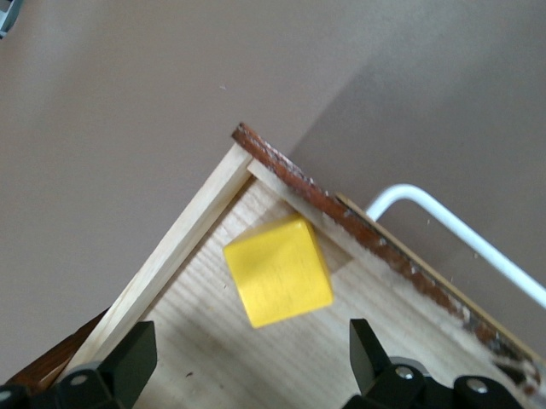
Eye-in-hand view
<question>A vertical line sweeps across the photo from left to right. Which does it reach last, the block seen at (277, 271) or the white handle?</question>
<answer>the white handle</answer>
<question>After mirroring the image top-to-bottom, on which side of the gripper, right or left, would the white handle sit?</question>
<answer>right</answer>
